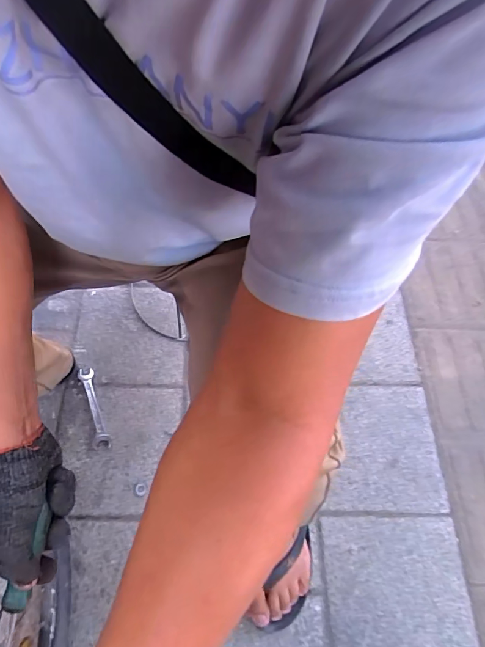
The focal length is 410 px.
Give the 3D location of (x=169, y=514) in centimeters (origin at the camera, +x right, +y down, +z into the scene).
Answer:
(-4.2, 10.8, 22.6)

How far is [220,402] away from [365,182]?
0.461ft

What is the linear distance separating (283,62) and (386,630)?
81.7 cm

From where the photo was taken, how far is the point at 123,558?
0.697 m

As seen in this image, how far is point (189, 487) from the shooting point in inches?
8.98

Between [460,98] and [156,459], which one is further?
[156,459]

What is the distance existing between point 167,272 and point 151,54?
1.019 ft

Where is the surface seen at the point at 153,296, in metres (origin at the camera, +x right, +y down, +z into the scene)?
(-0.209, -0.061, 0.944)

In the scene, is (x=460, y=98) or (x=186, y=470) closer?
(x=460, y=98)

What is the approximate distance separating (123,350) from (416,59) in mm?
794

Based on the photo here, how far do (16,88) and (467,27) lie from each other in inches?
8.10

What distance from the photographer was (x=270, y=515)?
218 millimetres

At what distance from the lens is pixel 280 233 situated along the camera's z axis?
0.622ft

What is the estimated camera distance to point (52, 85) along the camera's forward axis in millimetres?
224

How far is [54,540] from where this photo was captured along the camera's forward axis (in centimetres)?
37.3

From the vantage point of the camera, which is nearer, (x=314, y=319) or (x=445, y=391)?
(x=314, y=319)

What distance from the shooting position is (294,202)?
18.5cm

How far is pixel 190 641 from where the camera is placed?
211mm

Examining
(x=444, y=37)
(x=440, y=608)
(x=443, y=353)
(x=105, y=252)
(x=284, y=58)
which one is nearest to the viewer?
(x=444, y=37)

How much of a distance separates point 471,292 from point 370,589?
2.240ft

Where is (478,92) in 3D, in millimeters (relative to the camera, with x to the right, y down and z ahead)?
(90, -88, 167)

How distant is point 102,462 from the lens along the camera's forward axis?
74.6cm

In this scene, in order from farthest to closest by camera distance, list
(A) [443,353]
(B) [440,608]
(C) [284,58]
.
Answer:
(A) [443,353] → (B) [440,608] → (C) [284,58]
